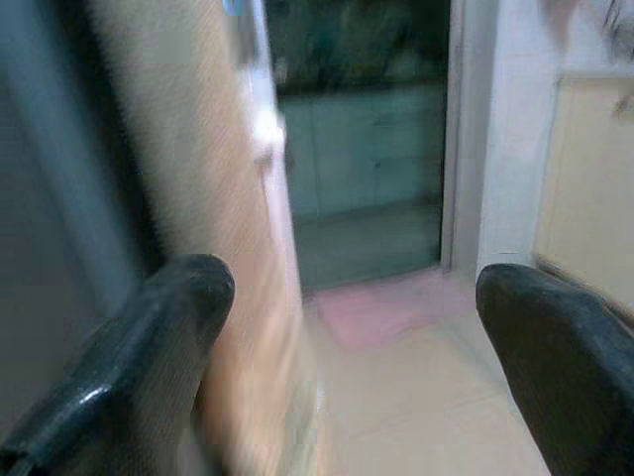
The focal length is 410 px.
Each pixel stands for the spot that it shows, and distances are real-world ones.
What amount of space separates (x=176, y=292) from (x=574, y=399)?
7.2cm

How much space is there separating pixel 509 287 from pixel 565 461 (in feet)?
0.108

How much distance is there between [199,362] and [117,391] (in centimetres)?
2.6

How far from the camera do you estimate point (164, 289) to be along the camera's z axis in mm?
76

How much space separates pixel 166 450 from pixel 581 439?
0.227ft

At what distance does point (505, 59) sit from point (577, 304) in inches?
47.85

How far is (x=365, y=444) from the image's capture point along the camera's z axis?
36.64 inches

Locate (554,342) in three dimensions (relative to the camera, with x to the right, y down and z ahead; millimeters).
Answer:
(41, 18, 71)

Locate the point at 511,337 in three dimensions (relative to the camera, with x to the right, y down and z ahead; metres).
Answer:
(0.040, 0.020, 0.084)

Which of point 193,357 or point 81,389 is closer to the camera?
point 81,389

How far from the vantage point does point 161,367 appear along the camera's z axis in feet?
0.215

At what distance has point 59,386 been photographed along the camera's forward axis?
0.057 m

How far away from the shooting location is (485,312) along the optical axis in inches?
3.78

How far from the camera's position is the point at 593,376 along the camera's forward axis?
0.204 feet

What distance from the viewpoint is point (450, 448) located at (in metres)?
0.915

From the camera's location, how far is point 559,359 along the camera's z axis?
0.228 feet

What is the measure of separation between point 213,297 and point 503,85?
4.031 ft

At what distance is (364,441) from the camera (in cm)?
93.4

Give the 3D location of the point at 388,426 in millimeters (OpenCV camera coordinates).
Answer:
(163, 440, 952)
